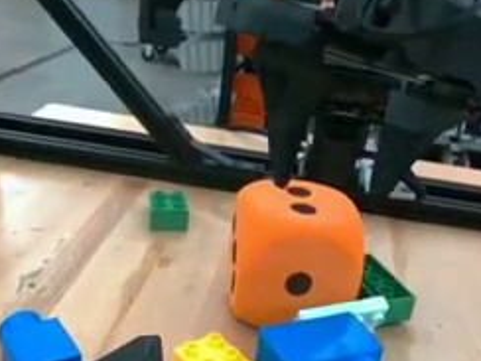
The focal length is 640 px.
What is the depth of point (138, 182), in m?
0.614
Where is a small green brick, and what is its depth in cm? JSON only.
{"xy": [170, 206], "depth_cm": 53.1}
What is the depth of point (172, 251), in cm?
50.2
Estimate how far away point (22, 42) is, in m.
4.022
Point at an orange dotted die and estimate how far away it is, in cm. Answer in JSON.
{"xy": [296, 247], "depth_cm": 39.4}
